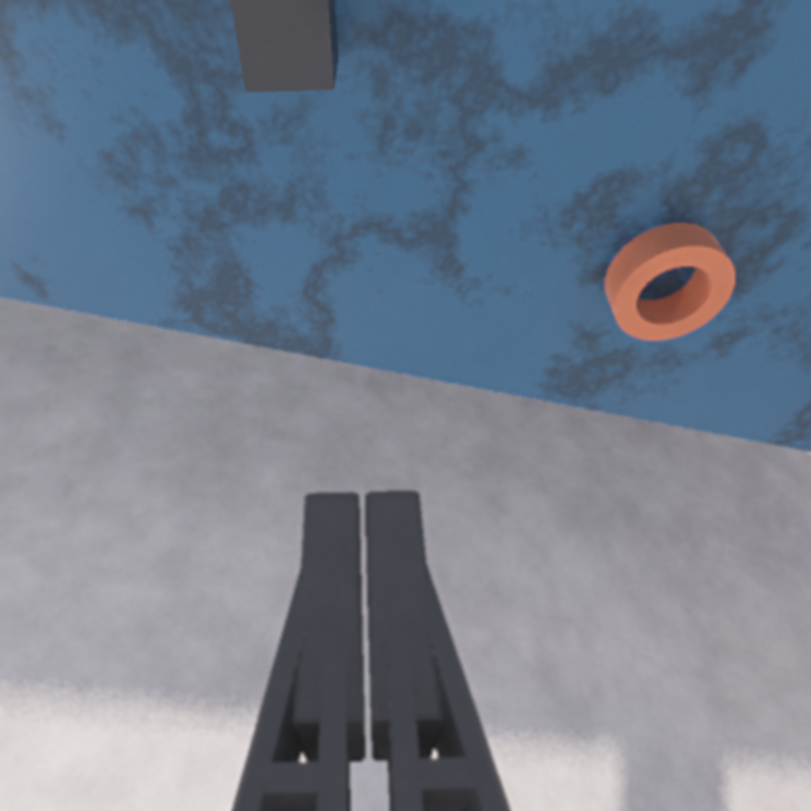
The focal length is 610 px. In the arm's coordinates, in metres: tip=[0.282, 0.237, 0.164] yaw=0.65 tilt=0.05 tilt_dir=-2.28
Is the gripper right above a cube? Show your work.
Cube: at (287, 43)
Where the gripper would land: (376, 93)
Gap right in the picture ≈ -0.028 m
Gap up in the picture ≈ 0.025 m
Picture right, in the arm's axes = (cos(yaw), sin(yaw)) = (cos(0.65), sin(0.65)) = (0.796, 0.605)
Picture up, in the arm's axes = (-sin(yaw), cos(yaw)) = (-0.605, 0.796)
Move = gap right × picture right + gap up × picture up = -0.028 × (0.796, 0.605) + 0.025 × (-0.605, 0.796) = (-0.037, 0.003) m
Target = tip + move = (0.282, 0.237) + (-0.037, 0.003) = (0.245, 0.240) m
Length of the move = √((-0.037)² + 0.003²) = 0.037 m
Lined up (within 0.02 m)? 0.037 ≥ 0.02, so no
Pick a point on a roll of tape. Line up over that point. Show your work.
Roll of tape: at (681, 304)
Where the gripper would land: (376, 93)
Gap right in the picture ≈ 0.147 m
Gap up in the picture ≈ -0.091 m
Picture right, in the arm's axes = (cos(yaw), sin(yaw)) = (cos(0.65), sin(0.65)) = (0.796, 0.605)
Picture up, in the arm's axes = (-sin(yaw), cos(yaw)) = (-0.605, 0.796)
Move = gap right × picture right + gap up × picture up = 0.147 × (0.796, 0.605) + (-0.091) × (-0.605, 0.796) = (0.172, 0.016) m
Target = tip + move = (0.282, 0.237) + (0.172, 0.016) = (0.454, 0.253) m
Length of the move = √(0.172² + 0.016²) = 0.173 m
Lined up before moving (within 0.02 m)? 0.173 ≥ 0.02, so no
